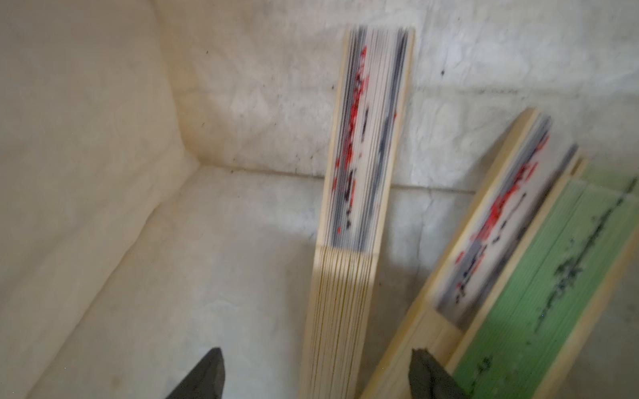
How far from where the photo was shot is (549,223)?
11.5 centimetres

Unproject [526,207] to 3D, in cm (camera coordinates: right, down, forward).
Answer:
(9.4, 0.4, 12.0)

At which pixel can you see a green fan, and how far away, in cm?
(558, 282), 10.6 cm

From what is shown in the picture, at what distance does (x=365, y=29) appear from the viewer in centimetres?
12.7

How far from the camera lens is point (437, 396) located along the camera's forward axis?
71 millimetres

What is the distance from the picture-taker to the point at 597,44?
4.51 inches

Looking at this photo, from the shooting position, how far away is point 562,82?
12.4 cm

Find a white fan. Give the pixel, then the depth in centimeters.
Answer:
(362,138), 13.2 centimeters

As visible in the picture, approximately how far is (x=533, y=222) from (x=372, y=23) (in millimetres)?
117

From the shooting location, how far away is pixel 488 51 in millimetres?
127

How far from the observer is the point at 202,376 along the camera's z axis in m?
0.078

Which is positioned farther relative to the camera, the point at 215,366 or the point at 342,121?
the point at 342,121

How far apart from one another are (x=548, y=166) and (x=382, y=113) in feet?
0.257

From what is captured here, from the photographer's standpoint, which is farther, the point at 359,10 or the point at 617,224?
the point at 359,10

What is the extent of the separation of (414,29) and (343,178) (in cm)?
7.6

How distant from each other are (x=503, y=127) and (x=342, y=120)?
8.5 centimetres

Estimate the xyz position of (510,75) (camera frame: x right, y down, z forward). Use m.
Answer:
(0.092, -0.055, 0.129)

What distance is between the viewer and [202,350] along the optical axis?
148 millimetres

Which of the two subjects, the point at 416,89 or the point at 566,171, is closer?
the point at 566,171
